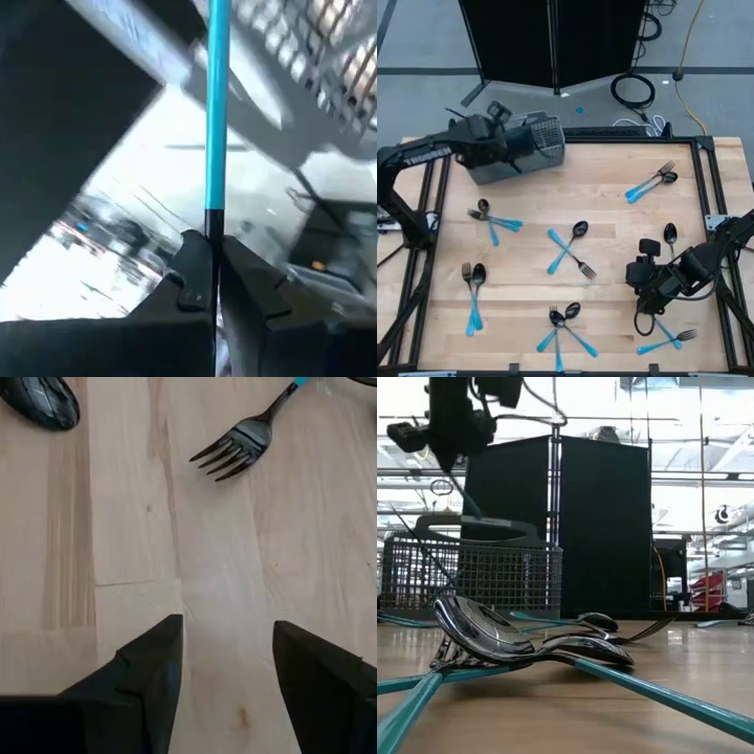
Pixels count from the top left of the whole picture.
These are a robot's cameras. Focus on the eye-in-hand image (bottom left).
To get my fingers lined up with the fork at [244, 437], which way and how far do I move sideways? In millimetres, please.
16 millimetres right
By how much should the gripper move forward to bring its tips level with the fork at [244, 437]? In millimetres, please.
121 millimetres
